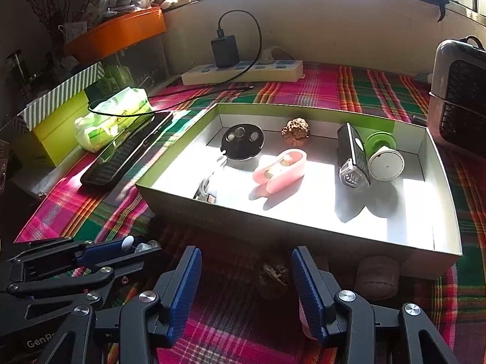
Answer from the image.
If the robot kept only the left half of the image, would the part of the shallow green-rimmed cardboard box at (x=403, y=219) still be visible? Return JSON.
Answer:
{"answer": "no"}
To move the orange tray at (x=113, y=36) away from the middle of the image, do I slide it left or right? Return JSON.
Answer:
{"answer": "left"}
